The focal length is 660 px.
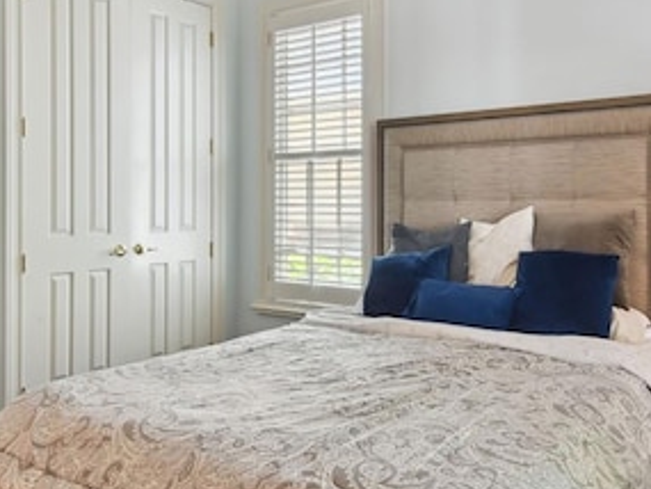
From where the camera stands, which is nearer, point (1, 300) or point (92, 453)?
point (92, 453)

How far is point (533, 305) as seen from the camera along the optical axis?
8.38 ft

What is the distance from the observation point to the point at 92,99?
3.60m

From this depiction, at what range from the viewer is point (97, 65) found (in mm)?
3604

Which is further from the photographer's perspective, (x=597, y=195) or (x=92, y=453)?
(x=597, y=195)

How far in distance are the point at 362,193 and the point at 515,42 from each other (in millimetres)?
1178

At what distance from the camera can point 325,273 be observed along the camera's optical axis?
157 inches

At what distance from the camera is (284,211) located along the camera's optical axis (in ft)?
13.8

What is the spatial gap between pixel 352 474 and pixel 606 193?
2.10m

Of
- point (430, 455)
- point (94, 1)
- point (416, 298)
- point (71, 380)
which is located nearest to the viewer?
point (430, 455)

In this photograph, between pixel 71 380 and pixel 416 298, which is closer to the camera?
pixel 71 380

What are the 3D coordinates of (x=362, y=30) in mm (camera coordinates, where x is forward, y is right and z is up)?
(3759, 218, 1233)

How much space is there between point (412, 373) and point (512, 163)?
150 centimetres

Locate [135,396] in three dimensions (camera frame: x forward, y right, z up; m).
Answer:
(1.83, -0.50, -0.41)

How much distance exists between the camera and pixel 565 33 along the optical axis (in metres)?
3.08

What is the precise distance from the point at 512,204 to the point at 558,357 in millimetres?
1102

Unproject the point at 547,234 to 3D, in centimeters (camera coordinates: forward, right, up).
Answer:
(285, 97, 5)

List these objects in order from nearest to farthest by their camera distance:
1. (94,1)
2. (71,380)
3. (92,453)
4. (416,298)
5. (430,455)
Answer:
(430,455), (92,453), (71,380), (416,298), (94,1)

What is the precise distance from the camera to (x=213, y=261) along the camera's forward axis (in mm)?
4287

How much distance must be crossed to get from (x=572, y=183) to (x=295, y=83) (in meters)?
1.88

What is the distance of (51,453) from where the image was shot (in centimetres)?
169

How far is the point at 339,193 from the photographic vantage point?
12.9 feet

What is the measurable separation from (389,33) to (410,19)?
14 cm
